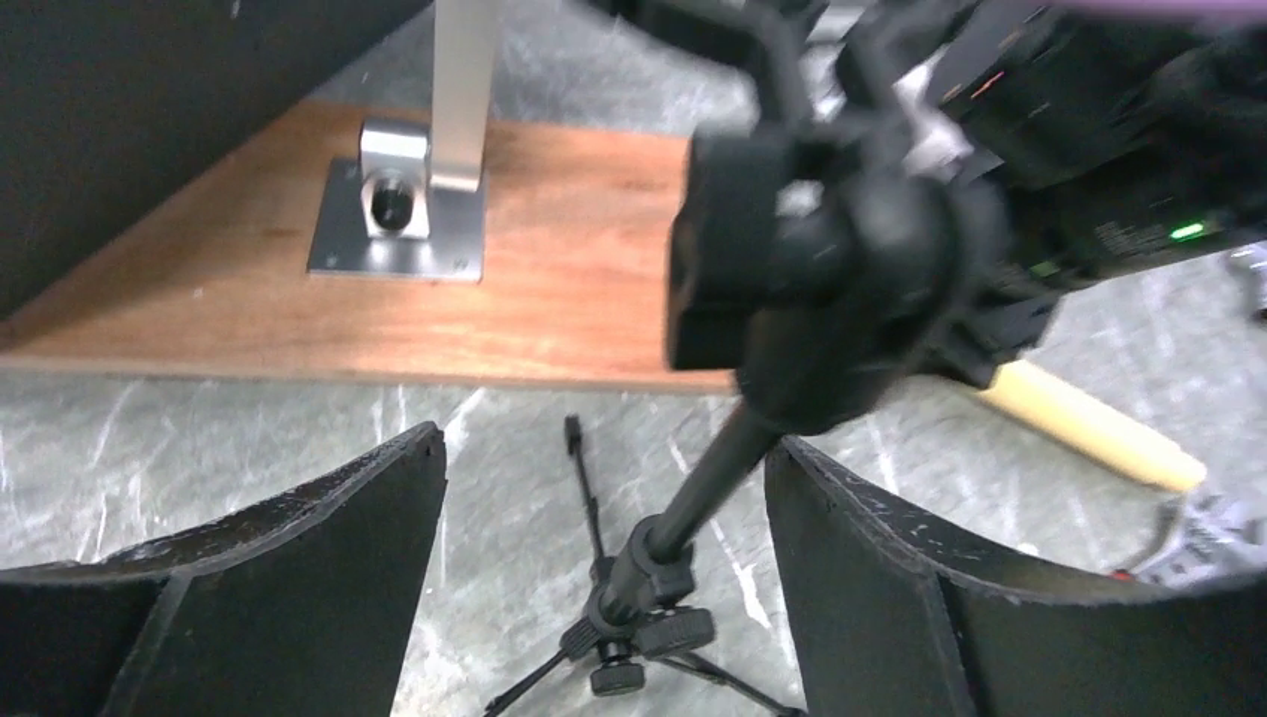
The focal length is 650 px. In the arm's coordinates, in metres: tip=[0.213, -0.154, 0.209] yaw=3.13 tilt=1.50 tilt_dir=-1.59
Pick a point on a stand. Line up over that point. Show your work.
Stand: at (716, 480)
Where the gripper would land: (536, 628)
Gap right in the image ≈ 0.021 m
Gap up in the image ≈ -0.015 m (measured in the arm's xy plane; from this camera angle, the point appears above the landing spot)
Image right, in the arm's axes = (cos(yaw), sin(yaw)) = (cos(3.13), sin(3.13)) = (-1.000, 0.012)
Image up, in the arm's axes = (-sin(yaw), cos(yaw)) = (-0.012, -1.000)
Move = gap right × image right + gap up × image up = 0.021 × (-1.000, 0.012) + (-0.015) × (-0.012, -1.000) = (-0.021, 0.015) m
Target = tip + move = (0.213, -0.154) + (-0.021, 0.015) = (0.192, -0.139) m
Distance to move = √((-0.021)² + 0.015²) = 0.026 m
Already lined up (within 0.02 m)? 0.026 ≥ 0.02, so no
